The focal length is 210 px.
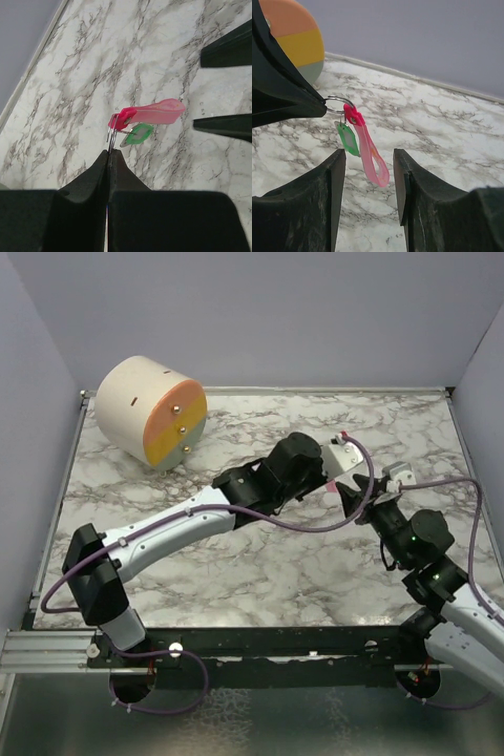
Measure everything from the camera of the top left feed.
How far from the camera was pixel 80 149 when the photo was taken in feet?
1.483

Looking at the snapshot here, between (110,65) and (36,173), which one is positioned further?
(36,173)

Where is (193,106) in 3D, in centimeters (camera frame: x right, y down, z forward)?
(12.1, -3.5, 37.1)

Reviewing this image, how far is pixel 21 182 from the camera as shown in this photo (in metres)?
0.507

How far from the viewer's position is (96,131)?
44.2cm

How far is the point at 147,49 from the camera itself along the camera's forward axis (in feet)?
1.397

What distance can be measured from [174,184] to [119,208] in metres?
0.352

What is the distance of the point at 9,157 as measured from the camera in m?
0.539

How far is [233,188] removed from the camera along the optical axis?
0.326 metres

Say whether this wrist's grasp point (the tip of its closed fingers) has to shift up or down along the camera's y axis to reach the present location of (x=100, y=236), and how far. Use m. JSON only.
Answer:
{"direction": "down", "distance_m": 0.017}

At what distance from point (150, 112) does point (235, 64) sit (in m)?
0.071

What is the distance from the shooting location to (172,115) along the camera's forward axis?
0.199m

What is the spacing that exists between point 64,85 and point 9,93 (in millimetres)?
199

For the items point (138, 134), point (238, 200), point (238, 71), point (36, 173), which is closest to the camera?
point (138, 134)

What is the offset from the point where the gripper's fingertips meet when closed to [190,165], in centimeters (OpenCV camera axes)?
(12.2, 4.7, 20.8)

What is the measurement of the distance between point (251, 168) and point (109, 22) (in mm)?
417

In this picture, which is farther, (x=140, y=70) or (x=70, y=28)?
(x=70, y=28)

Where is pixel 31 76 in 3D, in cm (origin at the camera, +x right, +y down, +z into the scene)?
(-25.8, -13.6, 55.5)

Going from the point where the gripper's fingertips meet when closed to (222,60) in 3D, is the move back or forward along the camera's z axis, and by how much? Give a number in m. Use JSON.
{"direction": "back", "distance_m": 0.032}

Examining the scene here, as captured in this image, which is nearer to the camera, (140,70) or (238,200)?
(238,200)

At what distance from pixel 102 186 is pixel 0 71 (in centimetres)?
57.7

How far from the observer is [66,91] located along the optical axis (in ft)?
1.625

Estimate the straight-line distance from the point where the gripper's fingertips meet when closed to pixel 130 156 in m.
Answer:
0.258

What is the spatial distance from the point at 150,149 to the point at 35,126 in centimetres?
31.0

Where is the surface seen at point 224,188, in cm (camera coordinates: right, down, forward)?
(15.9, 10.1, 33.0)

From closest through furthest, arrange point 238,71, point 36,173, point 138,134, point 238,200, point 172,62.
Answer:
1. point 138,134
2. point 238,200
3. point 238,71
4. point 172,62
5. point 36,173

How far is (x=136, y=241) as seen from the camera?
0.094 feet
